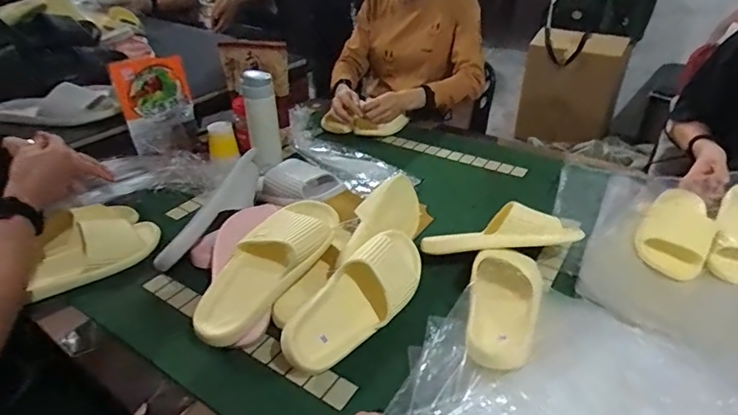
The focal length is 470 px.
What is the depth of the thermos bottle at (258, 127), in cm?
105.9
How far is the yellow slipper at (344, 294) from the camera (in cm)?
67.2
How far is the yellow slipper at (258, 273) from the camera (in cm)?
69.7
